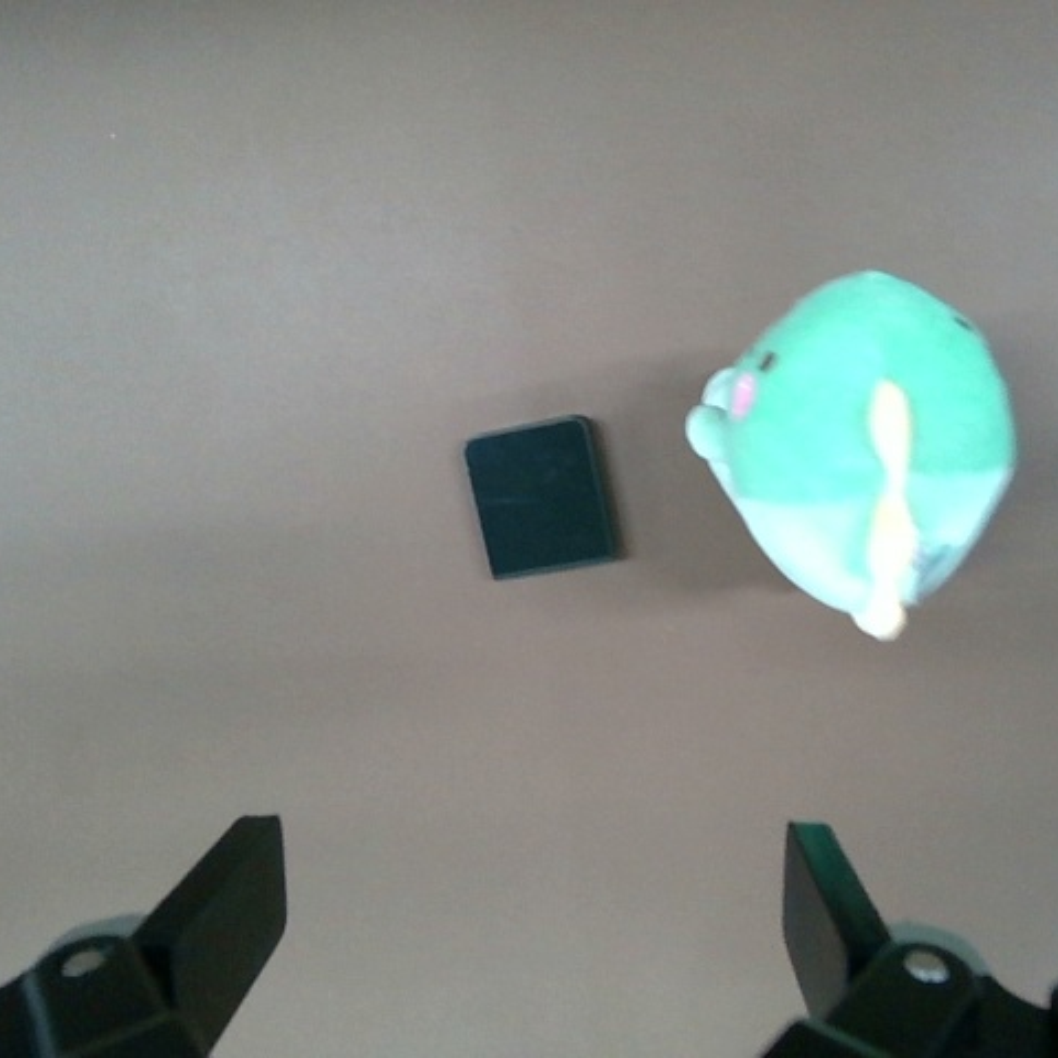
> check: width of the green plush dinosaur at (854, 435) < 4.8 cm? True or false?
False.
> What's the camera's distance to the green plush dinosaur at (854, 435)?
28.6 cm.
